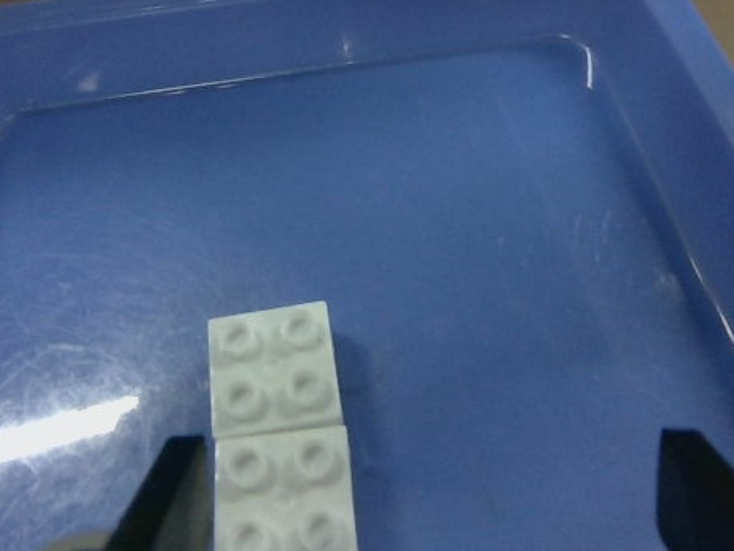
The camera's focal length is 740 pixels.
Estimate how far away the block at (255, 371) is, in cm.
18.7
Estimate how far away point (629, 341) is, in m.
0.213
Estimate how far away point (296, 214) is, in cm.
23.9
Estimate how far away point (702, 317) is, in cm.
21.7
